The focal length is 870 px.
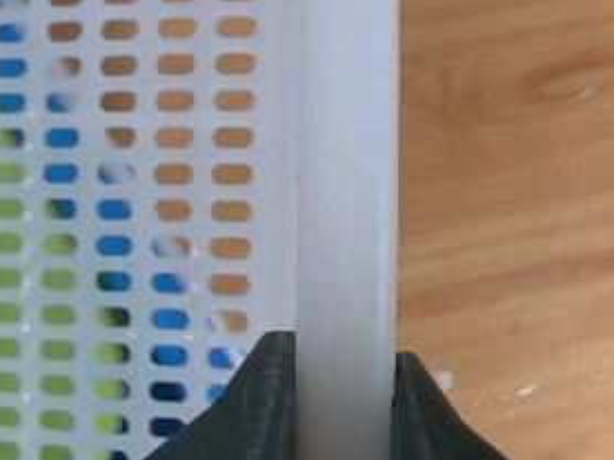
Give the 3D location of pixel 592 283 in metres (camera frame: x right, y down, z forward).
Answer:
(0.143, 0.027, 0.429)

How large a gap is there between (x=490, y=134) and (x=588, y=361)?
0.124 metres

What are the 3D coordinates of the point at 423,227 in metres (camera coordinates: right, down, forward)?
(0.058, -0.001, 0.432)

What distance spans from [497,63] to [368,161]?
324mm

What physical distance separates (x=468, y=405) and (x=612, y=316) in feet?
0.280

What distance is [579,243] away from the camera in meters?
0.429

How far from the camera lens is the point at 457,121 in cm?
43.2

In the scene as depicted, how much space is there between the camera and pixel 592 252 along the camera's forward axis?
16.89 inches

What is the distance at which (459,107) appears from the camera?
432 millimetres

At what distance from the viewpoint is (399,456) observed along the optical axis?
114 millimetres

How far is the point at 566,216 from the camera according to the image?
43.0cm

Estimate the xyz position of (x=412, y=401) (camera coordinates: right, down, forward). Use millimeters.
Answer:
(14, 22, 112)

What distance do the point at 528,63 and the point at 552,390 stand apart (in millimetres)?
164

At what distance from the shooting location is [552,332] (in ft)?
1.408

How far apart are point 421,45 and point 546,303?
143 millimetres

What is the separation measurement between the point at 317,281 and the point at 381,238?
1.1cm

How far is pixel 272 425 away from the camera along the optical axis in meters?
0.103

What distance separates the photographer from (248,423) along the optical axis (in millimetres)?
102
